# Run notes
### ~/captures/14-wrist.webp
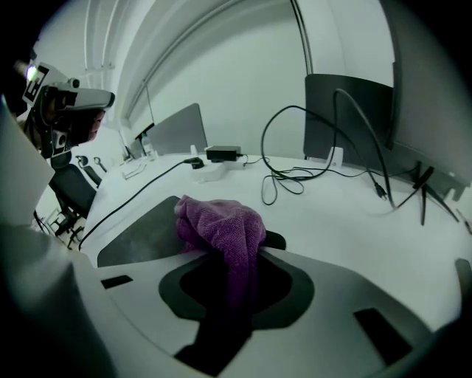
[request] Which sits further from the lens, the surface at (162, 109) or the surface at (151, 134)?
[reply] the surface at (162, 109)
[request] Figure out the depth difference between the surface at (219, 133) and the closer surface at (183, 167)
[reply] roughly 325 mm
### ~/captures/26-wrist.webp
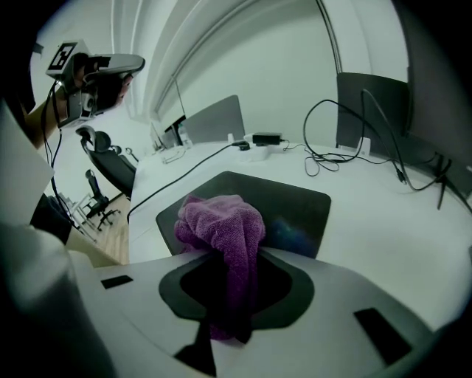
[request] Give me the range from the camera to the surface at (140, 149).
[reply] roughly 2521 mm
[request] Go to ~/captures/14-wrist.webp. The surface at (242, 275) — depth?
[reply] roughly 81 mm
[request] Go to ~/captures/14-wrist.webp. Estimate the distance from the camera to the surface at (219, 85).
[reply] roughly 559 mm
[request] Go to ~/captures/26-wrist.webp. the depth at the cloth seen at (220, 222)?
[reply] roughly 100 mm
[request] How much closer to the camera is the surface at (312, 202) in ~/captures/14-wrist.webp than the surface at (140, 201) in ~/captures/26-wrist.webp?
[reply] 109 mm
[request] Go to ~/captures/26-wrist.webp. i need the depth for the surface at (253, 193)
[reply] roughly 199 mm
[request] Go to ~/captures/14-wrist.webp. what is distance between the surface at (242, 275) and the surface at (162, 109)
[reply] roughly 1544 mm
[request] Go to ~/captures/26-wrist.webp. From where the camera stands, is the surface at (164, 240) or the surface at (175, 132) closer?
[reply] the surface at (164, 240)
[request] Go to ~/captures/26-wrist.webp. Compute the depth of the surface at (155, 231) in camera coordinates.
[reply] roughly 169 mm
